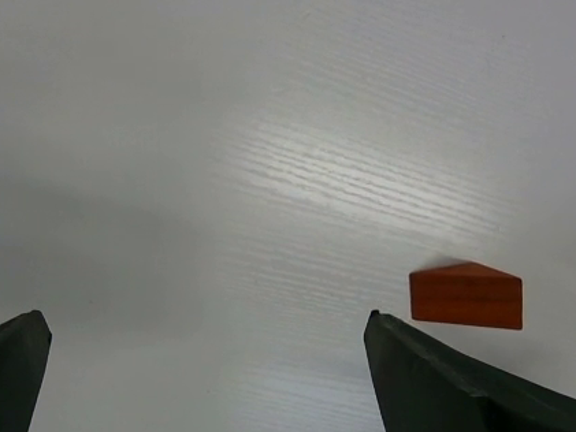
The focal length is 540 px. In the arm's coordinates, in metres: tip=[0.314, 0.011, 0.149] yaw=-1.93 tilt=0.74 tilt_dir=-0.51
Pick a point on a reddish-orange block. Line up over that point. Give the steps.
Reddish-orange block: at (461, 294)
Spot straight below the gripper: (177, 254)
Offset right in the image ≈ 0.156 m
Offset up in the image ≈ -0.024 m
Image right, in the arm's axes = (cos(yaw), sin(yaw)) = (cos(-1.93), sin(-1.93)) = (-0.352, -0.936)
Image up, in the arm's axes = (-sin(yaw), cos(yaw)) = (0.936, -0.352)
Move = offset right × image right + offset up × image up = 0.156 × (-0.352, -0.936) + (-0.024) × (0.936, -0.352) = (-0.077, -0.138) m
Goal = tip + move = (0.314, 0.011) + (-0.077, -0.138) = (0.237, -0.127) m
Distance to move = √((-0.077)² + (-0.138)²) = 0.158 m
Lined up already (within 0.02 m)? 0.158 ≥ 0.02, so no
